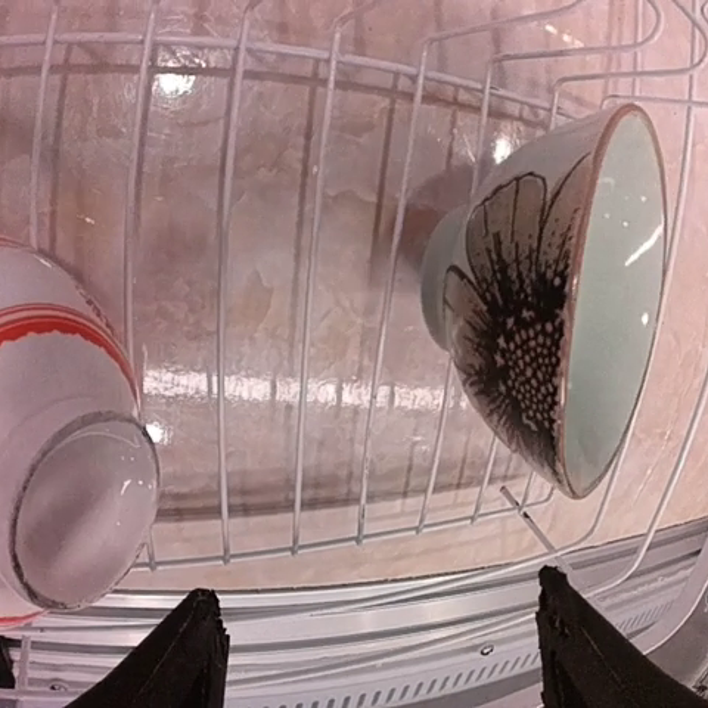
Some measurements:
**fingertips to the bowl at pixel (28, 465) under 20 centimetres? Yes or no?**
yes

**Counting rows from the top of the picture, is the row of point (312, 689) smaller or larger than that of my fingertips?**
larger

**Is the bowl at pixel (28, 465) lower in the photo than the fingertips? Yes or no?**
no

